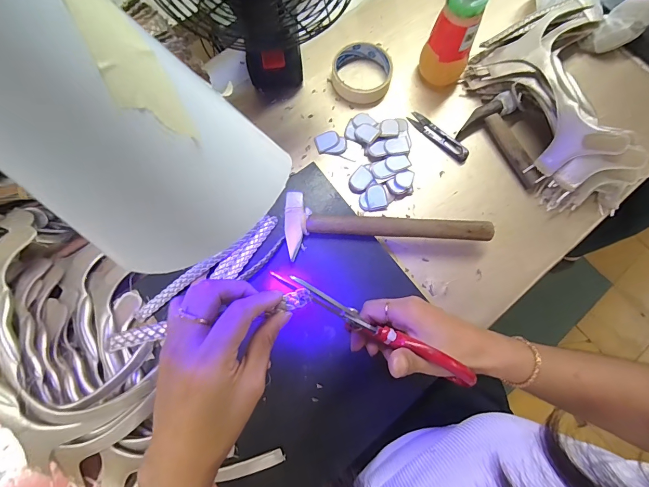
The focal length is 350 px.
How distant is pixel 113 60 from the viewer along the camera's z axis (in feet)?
0.358

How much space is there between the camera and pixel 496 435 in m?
0.251

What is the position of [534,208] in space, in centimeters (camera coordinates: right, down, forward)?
(28.2, -4.8, 46.2)

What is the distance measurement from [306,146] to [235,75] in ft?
0.496

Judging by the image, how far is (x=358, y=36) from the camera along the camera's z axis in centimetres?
53.0

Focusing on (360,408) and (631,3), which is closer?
(360,408)

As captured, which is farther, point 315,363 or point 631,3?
point 631,3

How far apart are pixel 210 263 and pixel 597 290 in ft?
4.116

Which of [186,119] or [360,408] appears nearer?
[186,119]

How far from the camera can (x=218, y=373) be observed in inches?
8.10

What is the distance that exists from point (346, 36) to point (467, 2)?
19.5cm

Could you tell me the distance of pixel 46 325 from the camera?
1.310 ft

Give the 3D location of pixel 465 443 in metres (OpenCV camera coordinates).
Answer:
(0.105, 0.148, 0.260)

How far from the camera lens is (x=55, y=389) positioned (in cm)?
36.9

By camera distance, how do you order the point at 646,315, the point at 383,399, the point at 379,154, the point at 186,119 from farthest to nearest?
the point at 646,315 > the point at 379,154 > the point at 383,399 > the point at 186,119

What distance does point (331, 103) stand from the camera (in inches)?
19.88

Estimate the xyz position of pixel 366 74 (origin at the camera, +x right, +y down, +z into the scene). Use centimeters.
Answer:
(6.1, -24.9, 51.0)

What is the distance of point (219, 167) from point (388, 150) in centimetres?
35.8

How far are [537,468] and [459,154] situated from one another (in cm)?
37.1

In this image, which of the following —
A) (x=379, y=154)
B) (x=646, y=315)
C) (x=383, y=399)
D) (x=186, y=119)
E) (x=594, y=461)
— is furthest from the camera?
(x=646, y=315)

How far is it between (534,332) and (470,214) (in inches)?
33.67

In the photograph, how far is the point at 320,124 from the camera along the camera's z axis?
0.496 m

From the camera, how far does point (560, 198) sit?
17.35 inches
